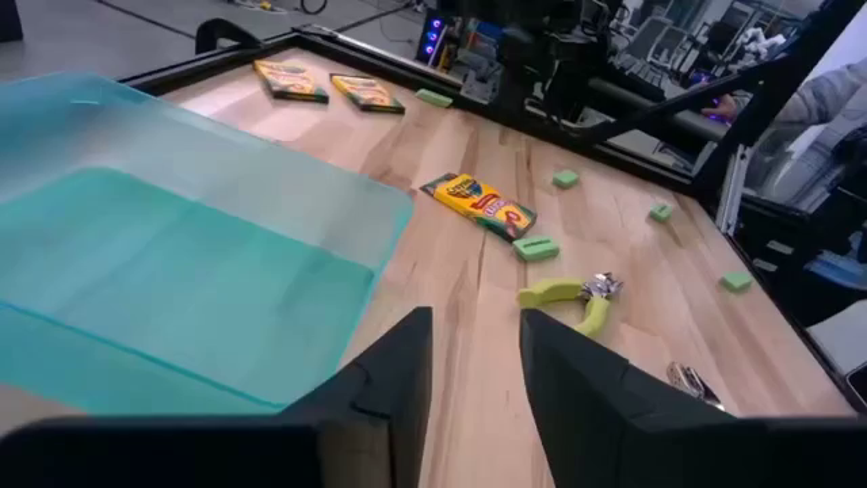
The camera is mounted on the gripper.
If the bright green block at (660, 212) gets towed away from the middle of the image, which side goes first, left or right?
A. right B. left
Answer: A. right
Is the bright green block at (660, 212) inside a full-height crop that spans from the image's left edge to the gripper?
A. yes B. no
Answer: B. no
